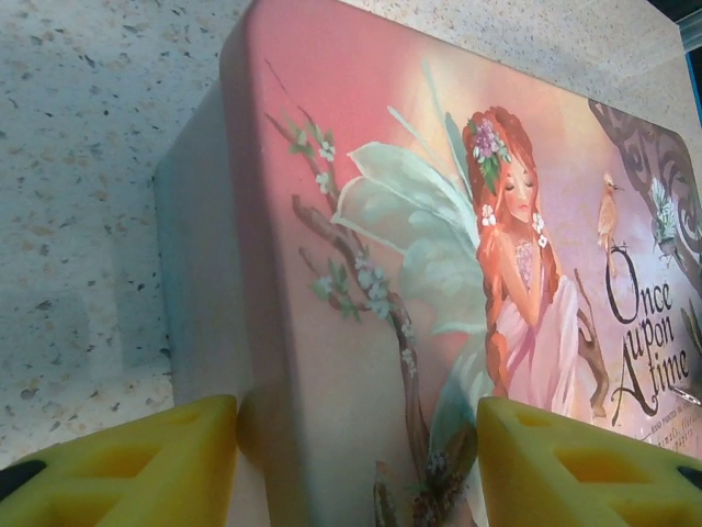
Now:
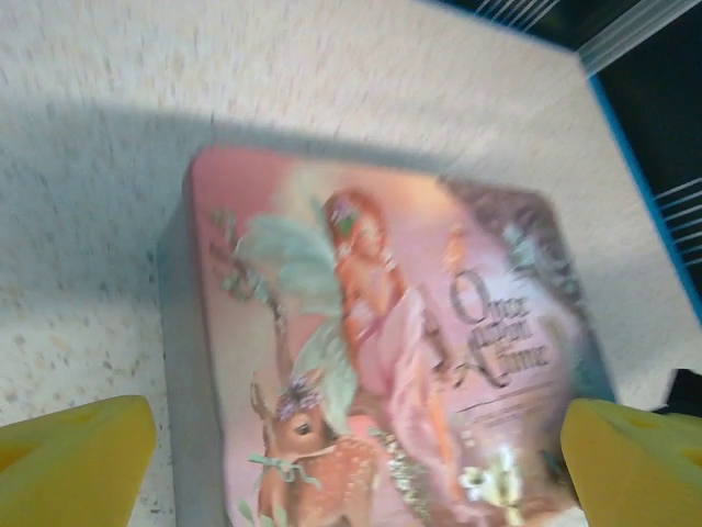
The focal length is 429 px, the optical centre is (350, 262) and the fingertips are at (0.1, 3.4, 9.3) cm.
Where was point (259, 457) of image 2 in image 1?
out of view
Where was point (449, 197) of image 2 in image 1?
[600, 132]
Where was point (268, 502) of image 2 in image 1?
out of view
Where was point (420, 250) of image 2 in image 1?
[574, 216]
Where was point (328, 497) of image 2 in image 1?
out of view
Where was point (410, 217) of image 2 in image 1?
[563, 162]
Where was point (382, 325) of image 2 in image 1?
[534, 341]
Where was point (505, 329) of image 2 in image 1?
[654, 330]
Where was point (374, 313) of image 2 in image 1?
[525, 322]
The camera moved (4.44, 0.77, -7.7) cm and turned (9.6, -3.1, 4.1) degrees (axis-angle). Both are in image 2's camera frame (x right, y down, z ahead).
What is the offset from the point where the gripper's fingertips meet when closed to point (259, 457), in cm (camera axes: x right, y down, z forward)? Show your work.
Match in image 1: out of view, so can't triangulate
Depth ~ 13.7 cm
Right of the camera = (x - centre x) * depth / focal length = (259 - 350) * 13.7 / 429 = -2.9 cm
Down from the camera = (y - centre y) * depth / focal length = (457 - 262) * 13.7 / 429 = 6.2 cm
Offset = (right, down, depth) - fingertips = (-2.9, 6.2, 13.7) - (0.1, 3.4, 9.3) = (-3.0, 2.8, 4.4) cm
Would the fingertips close on that exact spot? no
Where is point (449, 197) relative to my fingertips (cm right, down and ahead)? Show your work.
Match in image 1: (600, 132)
Lens distortion: small
Without the rotation = (600, 132) rotated by (-9.6, 3.1, -4.1) degrees = (614, 186)
Parallax in x = 614 - 449 = 165 px
Pixels from centre = 614 - 350 = 264 px
Depth = (focal length * move right - pixels from centre * move ahead) / parallax = (429 * 4.44 - 264 * (-7.7)) / 165 = (1904.76 - (-2032.8)) / 165 = 3937.56 / 165 = 23.9 cm
Right of the camera = (x - centre x) * depth / focal length = (449 - 350) * 23.9 / 429 = 5.5 cm
Down from the camera = (y - centre y) * depth / focal length = (197 - 262) * 23.9 / 429 = -3.6 cm
Offset = (right, down, depth) - fingertips = (5.5, -3.6, 23.9) - (0.1, 3.4, 9.3) = (5.4, -7.0, 14.6) cm
Would the fingertips close on that exact spot? no
